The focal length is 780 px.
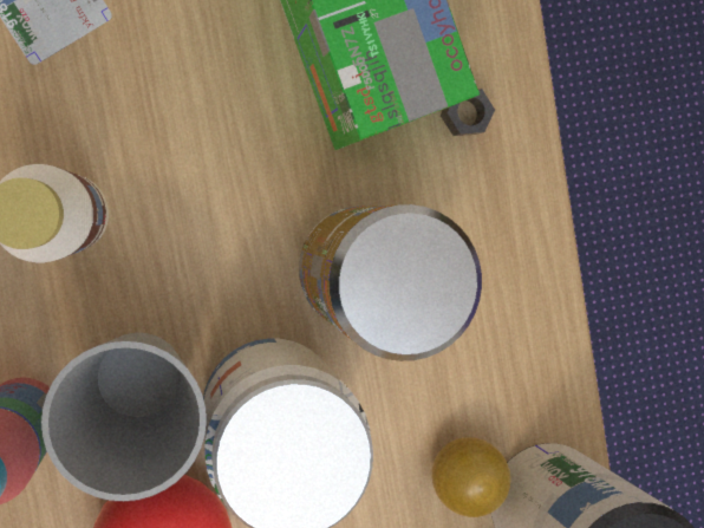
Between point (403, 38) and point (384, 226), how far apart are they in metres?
0.104

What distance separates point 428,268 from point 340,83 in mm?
105

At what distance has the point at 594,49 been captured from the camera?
1.216 metres

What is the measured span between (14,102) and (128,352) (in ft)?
0.514

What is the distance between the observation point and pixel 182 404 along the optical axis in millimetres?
421

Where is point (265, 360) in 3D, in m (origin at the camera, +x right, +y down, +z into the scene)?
(-0.044, 0.049, 0.398)

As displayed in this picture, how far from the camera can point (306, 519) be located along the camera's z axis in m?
0.368

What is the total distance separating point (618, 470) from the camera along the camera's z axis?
1.270 metres

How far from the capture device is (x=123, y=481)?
0.369 metres

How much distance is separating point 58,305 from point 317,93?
0.636 ft

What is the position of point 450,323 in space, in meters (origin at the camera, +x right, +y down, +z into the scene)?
(0.046, 0.028, 0.373)

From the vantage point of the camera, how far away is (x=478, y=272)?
1.236 ft

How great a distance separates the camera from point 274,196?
0.462m

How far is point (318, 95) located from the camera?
0.453 meters

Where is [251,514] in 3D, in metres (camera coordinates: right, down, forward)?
(-0.047, 0.116, 0.362)

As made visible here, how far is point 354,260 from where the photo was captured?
36.2cm
